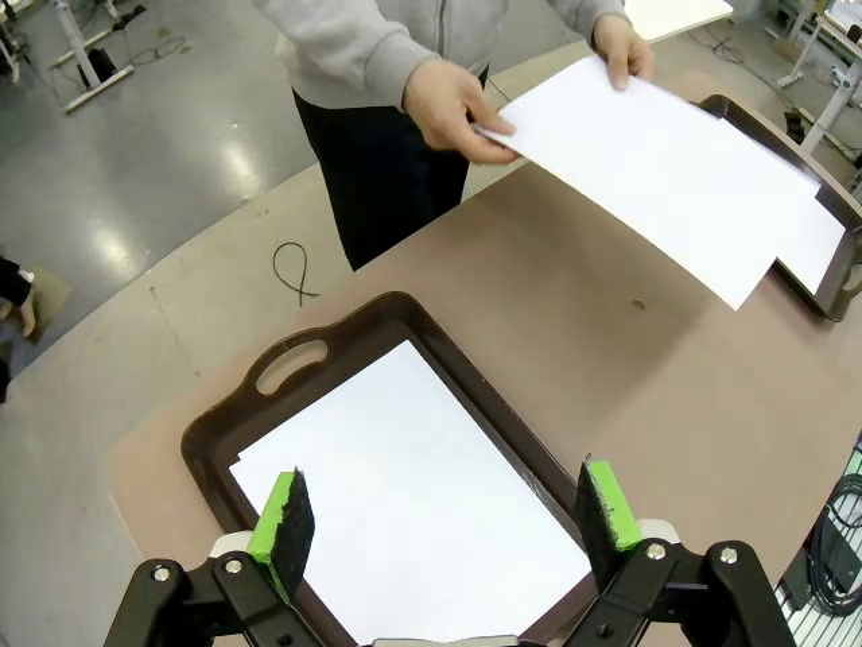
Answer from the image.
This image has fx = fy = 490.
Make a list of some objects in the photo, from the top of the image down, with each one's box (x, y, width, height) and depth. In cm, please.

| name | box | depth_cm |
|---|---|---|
| black cable | [688, 26, 174, 129] | 235.6 |
| black cable | [121, 28, 65, 39] | 236.8 |
| brown plastic tray | [698, 94, 164, 228] | 53.4 |
| brown plastic tray | [180, 292, 415, 355] | 45.6 |

